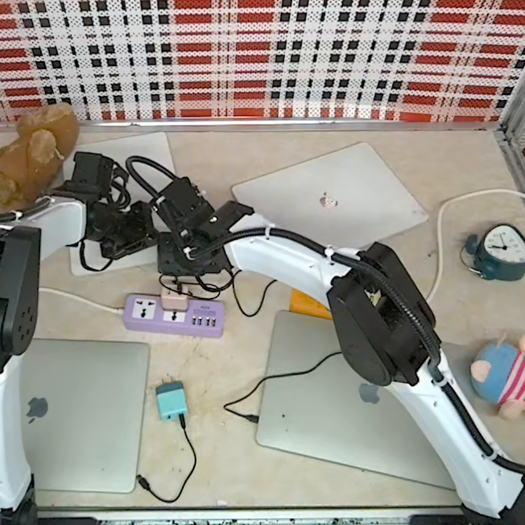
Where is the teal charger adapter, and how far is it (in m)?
(172, 403), 0.853 m
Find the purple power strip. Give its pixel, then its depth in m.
(143, 312), 0.936 m
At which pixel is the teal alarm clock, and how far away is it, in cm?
(502, 250), 98.6 cm
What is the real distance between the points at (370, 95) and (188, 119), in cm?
39.3
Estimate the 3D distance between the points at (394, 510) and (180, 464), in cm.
29.4
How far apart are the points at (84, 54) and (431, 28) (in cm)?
66.5
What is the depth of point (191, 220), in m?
0.817
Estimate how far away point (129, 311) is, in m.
0.944
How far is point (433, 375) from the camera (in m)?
0.630
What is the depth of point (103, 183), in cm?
89.1
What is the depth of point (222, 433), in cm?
84.5
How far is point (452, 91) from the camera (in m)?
1.229
